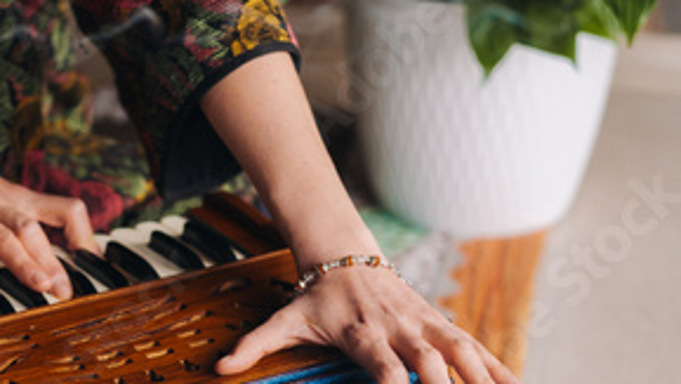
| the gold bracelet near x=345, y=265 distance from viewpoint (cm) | 137 |
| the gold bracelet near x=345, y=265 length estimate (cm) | 6 |
